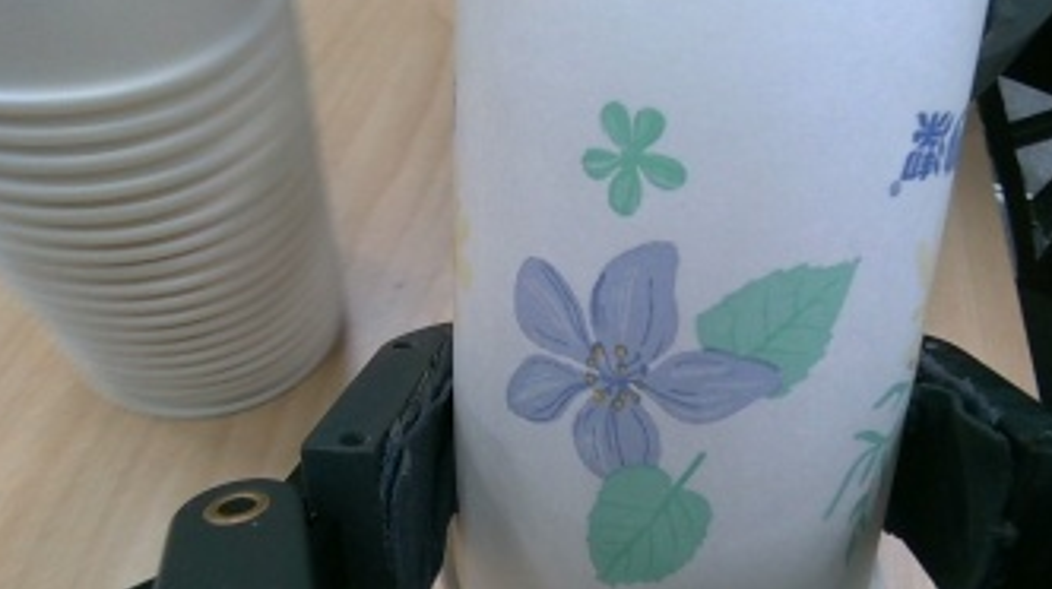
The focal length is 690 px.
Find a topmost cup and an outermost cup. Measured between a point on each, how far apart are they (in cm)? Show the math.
Topmost cup: at (58, 49), depth ≈ 9.4 cm
Outermost cup: at (711, 128), depth ≈ 5.8 cm
Difference across the image ≈ 8.7 cm
Depth difference = 9.4 - 5.8 = 3.6 cm
Straight-line distance = sqrt(difference across the image^2 + depth difference^2) = sqrt(8.7^2 + 3.6^2) = 9.4 cm
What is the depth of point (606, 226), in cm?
6.4
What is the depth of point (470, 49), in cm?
6.8
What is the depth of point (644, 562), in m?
0.07
